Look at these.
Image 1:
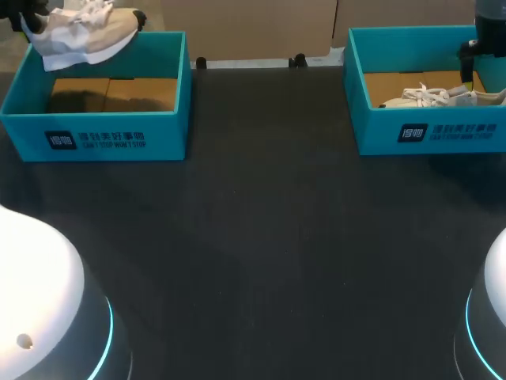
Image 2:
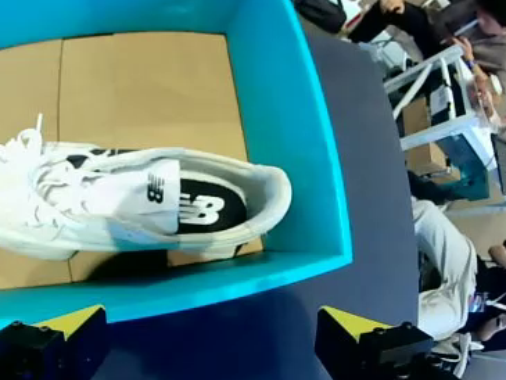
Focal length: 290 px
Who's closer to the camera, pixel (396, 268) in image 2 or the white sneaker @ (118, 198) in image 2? The nearer one is the white sneaker @ (118, 198) in image 2.
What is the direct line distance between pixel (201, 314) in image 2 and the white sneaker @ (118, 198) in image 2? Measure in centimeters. It's about 17.2 centimetres.
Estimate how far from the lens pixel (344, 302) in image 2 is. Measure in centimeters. Approximately 37.4 centimetres.
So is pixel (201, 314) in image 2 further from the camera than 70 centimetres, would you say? No.
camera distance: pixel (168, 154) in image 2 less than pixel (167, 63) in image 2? Yes.
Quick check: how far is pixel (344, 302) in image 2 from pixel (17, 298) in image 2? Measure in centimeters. Best guess: 38.6 centimetres.
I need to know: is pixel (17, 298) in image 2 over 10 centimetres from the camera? Yes.
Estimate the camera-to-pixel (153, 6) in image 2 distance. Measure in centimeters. 26.7 centimetres.
